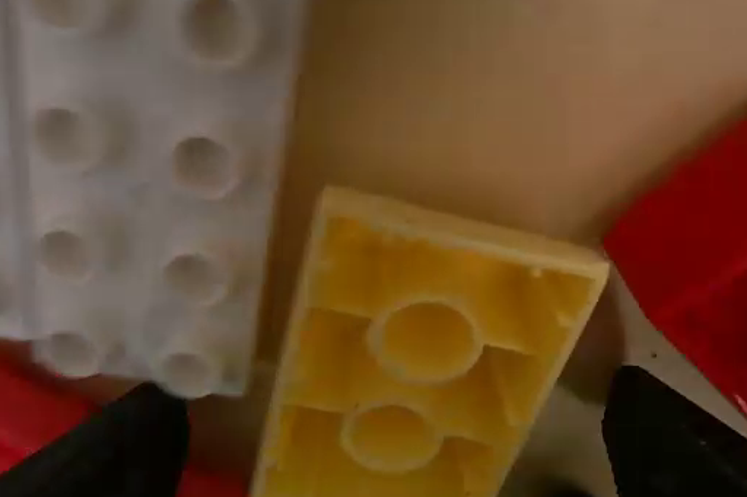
Q1. In Hebrew reading order, which of the white block located at (159, 37) or the large yellow studded block located at (435, 325) would be read first?
A1. The large yellow studded block

Q2. On a mirror-reversed display of this view, which side of the large yellow studded block located at (435, 325) would the red block located at (730, 252) show up on, left or right?
A2. Left

Q3. A point one quarter of the way from the red block located at (730, 252) toward the white block located at (159, 37) lies on which side of the red block located at (730, 252), left or right?
A3. Left

Q4. Which side of the photo, bottom or top, should a crop start from so that the white block located at (159, 37) disappears before the large yellow studded block located at (435, 325)?
A4. Top

